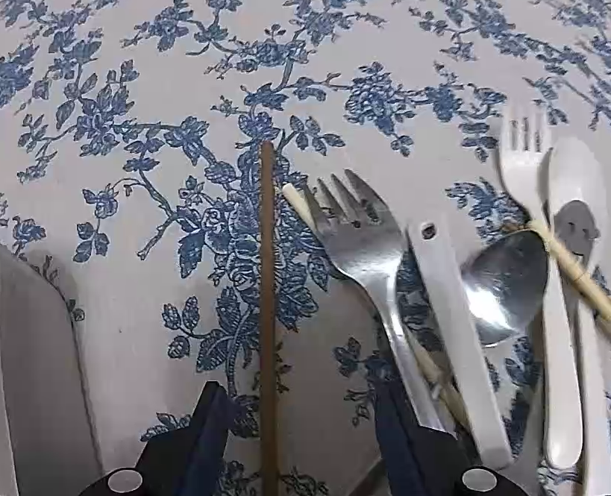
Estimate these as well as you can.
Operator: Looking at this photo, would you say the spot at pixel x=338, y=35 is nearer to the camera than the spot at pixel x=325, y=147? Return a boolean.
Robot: False
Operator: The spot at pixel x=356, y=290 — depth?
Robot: About 16.7 centimetres.
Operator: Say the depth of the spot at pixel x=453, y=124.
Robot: About 20.3 centimetres.
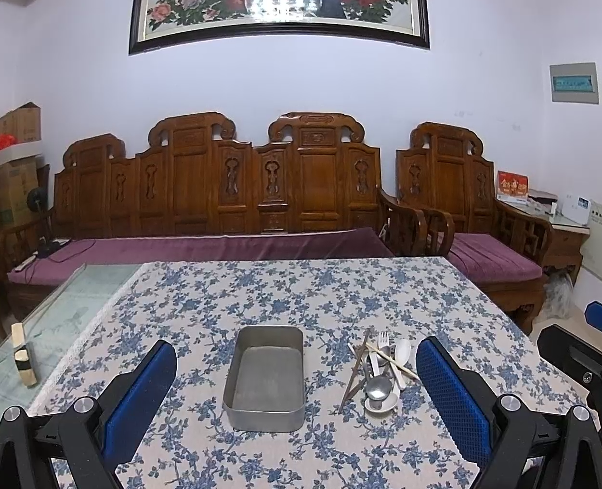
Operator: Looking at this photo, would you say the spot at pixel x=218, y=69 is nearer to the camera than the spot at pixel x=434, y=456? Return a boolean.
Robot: False
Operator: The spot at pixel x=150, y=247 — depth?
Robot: About 138.9 centimetres.
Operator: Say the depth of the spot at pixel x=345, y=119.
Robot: About 152.8 centimetres.
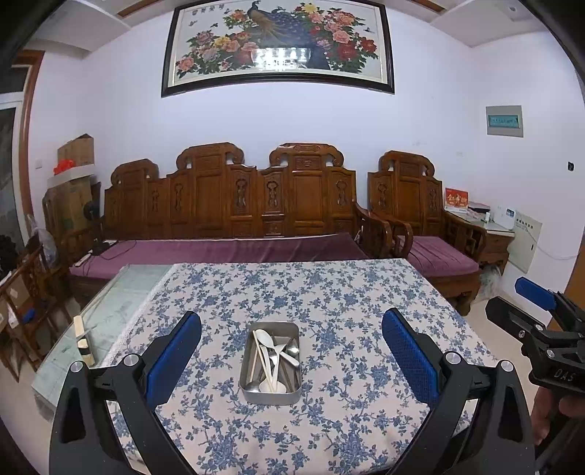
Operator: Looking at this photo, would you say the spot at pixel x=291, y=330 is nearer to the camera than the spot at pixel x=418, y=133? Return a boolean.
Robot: True
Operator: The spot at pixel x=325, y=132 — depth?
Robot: About 145.5 centimetres.
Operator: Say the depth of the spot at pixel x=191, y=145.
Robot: About 143.7 centimetres.
